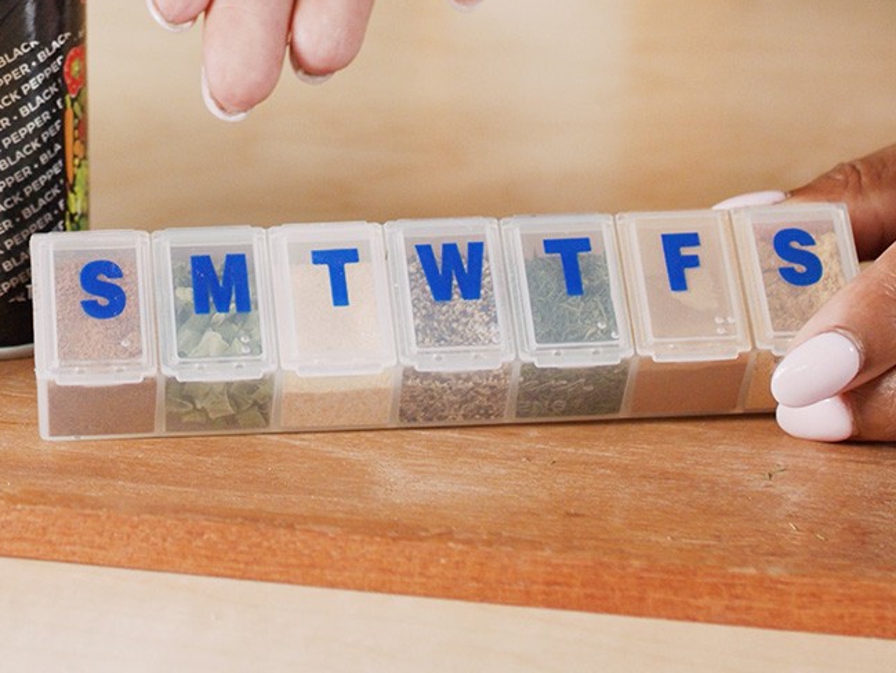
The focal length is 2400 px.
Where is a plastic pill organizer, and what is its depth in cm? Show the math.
Position in the image: (423, 319)
Opposite edges: (36, 342), (853, 275)
Span in the image = sqrt((853 - 36)^2 + (342 - 275)^2) = 820 px
Physical span: about 15.0 cm
Depth = focal length * physical span / span in the image = 2400 * 15.0 / 820 = 43.9 cm
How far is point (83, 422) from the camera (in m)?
0.432
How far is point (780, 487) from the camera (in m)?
0.430
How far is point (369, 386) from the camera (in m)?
0.433
